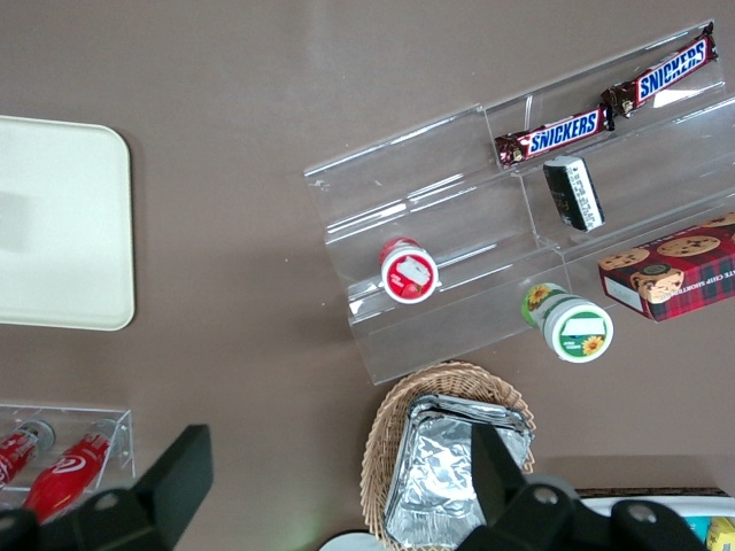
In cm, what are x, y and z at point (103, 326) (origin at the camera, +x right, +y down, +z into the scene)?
(-35.5, 7.2, 60.2)

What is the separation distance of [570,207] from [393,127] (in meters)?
0.224

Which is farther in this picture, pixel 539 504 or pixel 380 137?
pixel 380 137

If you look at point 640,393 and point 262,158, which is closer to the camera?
point 262,158

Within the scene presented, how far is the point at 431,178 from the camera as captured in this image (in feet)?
1.851

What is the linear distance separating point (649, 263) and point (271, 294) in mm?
428

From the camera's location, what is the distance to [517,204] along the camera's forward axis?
579 millimetres

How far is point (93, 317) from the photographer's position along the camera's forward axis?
0.600m

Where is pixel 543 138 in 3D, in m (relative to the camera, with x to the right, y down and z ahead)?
(0.182, -0.144, 0.493)

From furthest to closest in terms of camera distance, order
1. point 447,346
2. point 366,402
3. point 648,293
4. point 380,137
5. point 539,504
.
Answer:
point 366,402, point 380,137, point 447,346, point 648,293, point 539,504

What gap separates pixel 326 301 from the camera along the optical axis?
1.987 feet

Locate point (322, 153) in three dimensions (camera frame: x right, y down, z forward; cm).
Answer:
(-6.4, -14.6, 55.7)

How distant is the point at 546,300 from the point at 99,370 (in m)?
0.579

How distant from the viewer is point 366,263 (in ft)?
1.937

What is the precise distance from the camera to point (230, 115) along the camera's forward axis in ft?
1.784

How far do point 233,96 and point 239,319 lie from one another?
10.99 inches

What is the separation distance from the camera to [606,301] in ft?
1.705

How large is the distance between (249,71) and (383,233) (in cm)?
24.6

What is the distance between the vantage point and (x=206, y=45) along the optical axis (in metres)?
0.524

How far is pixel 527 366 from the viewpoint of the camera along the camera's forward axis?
63.6 centimetres

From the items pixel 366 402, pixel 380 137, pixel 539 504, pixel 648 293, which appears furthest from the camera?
pixel 366 402

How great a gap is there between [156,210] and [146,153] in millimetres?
69
